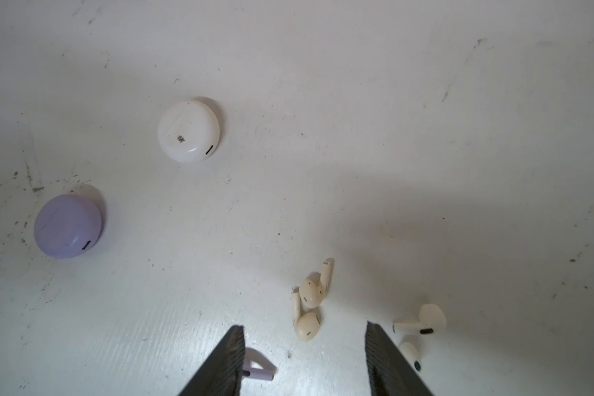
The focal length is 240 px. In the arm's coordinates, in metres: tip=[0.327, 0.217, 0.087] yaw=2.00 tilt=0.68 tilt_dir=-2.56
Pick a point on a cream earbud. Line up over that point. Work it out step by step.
Cream earbud: at (306, 325)
Spot straight below the gripper: (315, 306)
Gap right in the picture ~ -0.005 m
Gap up in the picture ~ -0.012 m
Picture right, in the arm's axes = (cos(yaw), sin(yaw)) = (cos(2.00), sin(2.00)) = (-0.416, 0.909)
Picture up, in the arm's axes = (-sin(yaw), cos(yaw)) = (-0.909, -0.416)
Move = gap right * picture right + gap up * picture up = -0.005 * (-0.416, 0.909) + (-0.012) * (-0.909, -0.416) = (0.013, 0.000) m
New position = tip + move = (0.327, 0.217) + (0.013, 0.000) = (0.340, 0.217) m
Length of the move = sqrt(0.013**2 + 0.000**2) = 0.013 m
Already lined up (within 0.02 m)? 0.013 < 0.02, so yes
